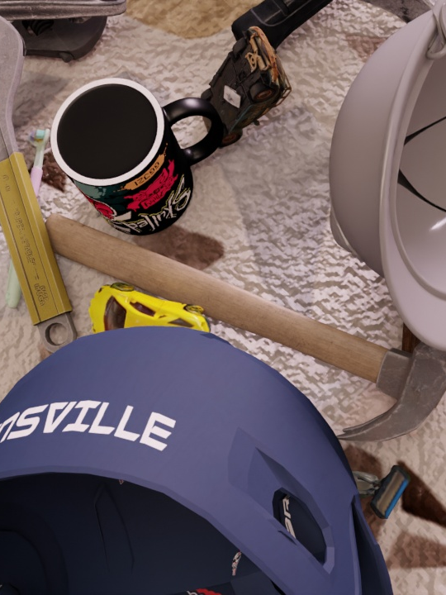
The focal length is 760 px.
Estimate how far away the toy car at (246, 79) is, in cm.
57.5
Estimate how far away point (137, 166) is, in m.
0.525
